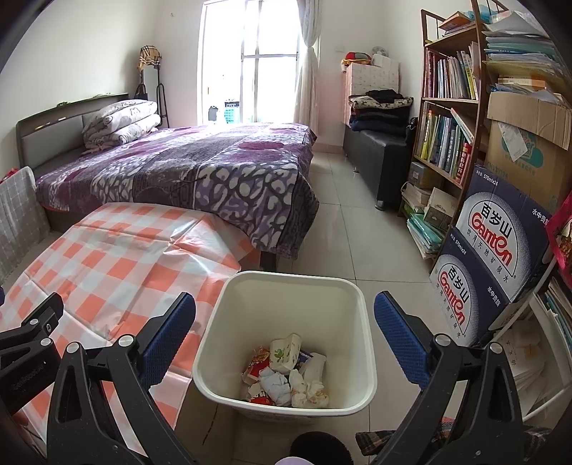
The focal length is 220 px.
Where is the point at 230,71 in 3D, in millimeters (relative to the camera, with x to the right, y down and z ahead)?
(-698, -2013, 2134)

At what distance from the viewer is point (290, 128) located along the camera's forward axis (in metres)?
1.33

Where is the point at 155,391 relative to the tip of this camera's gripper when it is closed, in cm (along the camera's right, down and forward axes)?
(-15.7, 15.1, 4.8)

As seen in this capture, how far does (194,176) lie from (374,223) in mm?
872

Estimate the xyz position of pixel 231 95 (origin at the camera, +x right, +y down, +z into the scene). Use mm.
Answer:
(-698, -1749, 2341)

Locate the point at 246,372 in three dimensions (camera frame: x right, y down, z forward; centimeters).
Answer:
(-8.7, 30.2, 40.8)

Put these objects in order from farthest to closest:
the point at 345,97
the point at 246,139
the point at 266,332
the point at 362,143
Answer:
the point at 345,97 > the point at 362,143 > the point at 246,139 > the point at 266,332

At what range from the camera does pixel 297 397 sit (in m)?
0.34

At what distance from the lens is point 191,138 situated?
1100 mm

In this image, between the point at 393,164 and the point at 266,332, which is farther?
the point at 393,164

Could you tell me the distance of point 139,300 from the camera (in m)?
0.29

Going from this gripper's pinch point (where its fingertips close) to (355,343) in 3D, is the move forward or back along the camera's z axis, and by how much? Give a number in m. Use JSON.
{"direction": "forward", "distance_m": 0.168}

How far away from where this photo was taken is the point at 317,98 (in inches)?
80.15

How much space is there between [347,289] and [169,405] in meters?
0.32

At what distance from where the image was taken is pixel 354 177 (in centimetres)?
168.1

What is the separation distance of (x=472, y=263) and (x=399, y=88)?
1.83m

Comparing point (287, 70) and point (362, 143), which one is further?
point (287, 70)

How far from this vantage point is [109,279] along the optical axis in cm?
31.7

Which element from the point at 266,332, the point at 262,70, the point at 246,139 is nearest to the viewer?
the point at 266,332

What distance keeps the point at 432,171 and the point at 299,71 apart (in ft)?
6.28

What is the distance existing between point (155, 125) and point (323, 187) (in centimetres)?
177.0

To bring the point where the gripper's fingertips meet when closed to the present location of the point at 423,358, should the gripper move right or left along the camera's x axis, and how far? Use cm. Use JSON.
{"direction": "right", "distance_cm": 4.8}

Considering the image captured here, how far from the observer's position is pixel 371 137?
3.929ft

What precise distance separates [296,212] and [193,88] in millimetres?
2609

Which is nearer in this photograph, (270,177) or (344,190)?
(270,177)

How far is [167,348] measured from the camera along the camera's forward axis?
0.243ft

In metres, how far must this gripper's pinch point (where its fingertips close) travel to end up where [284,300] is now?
0.27
